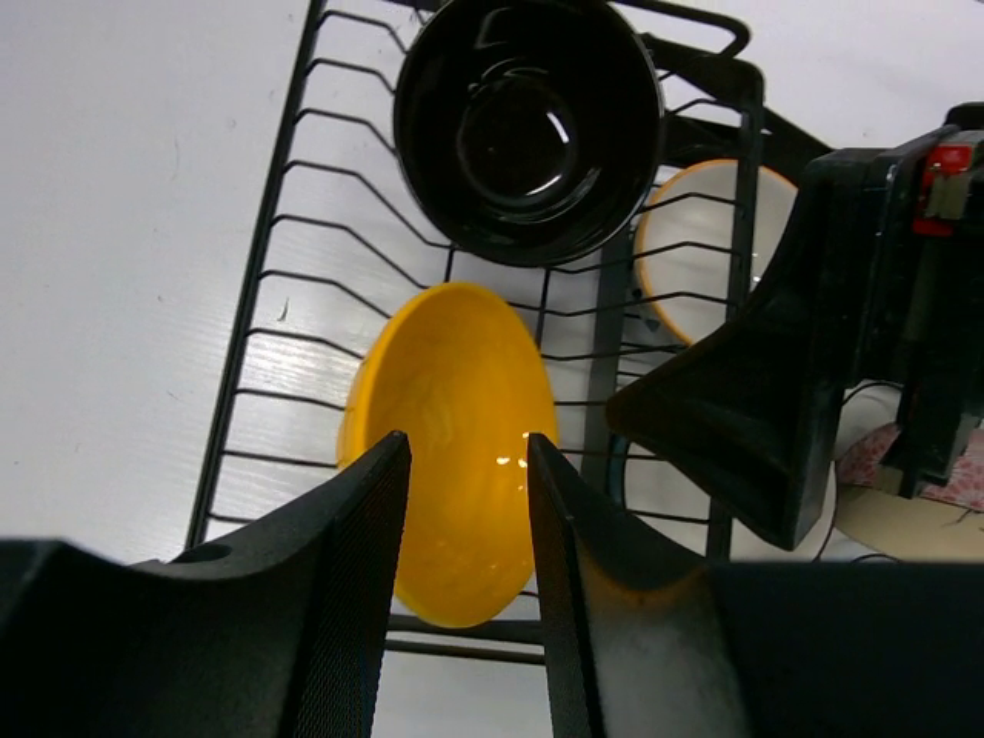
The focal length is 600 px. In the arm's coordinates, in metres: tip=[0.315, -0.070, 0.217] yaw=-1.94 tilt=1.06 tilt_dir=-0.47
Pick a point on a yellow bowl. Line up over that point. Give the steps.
Yellow bowl: at (452, 375)
Where the gripper would land: (432, 457)
Gap right in the image: about 0.008 m
Gap up in the image: about 0.034 m
Image right, in the arm's axes = (cos(yaw), sin(yaw)) = (cos(-1.94), sin(-1.94)) = (-0.361, -0.933)
Image up, in the arm's axes = (-sin(yaw), cos(yaw)) = (0.933, -0.361)
Move = gap right * image right + gap up * image up = 0.008 * (-0.361, -0.933) + 0.034 * (0.933, -0.361) = (0.029, -0.020) m
Goal = tip + move = (0.315, -0.070) + (0.029, -0.020) = (0.344, -0.090) m
Length of the move = sqrt(0.029^2 + (-0.020)^2) = 0.035 m
Lined up before the move (within 0.02 m)? 0.035 >= 0.02, so no
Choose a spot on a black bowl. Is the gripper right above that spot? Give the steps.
Black bowl: at (528, 108)
Where the gripper would land: (432, 457)
Gap right in the image: about 0.039 m
Gap up in the image: about 0.158 m
Image right, in the arm's axes = (cos(yaw), sin(yaw)) = (cos(-1.94), sin(-1.94)) = (-0.361, -0.933)
Image up, in the arm's axes = (-sin(yaw), cos(yaw)) = (0.933, -0.361)
Move = gap right * image right + gap up * image up = 0.039 * (-0.361, -0.933) + 0.158 * (0.933, -0.361) = (0.133, -0.093) m
Goal = tip + move = (0.315, -0.070) + (0.133, -0.093) = (0.448, -0.163) m
Length of the move = sqrt(0.133^2 + (-0.093)^2) = 0.162 m
Lined up (within 0.02 m)? 0.162 >= 0.02, so no
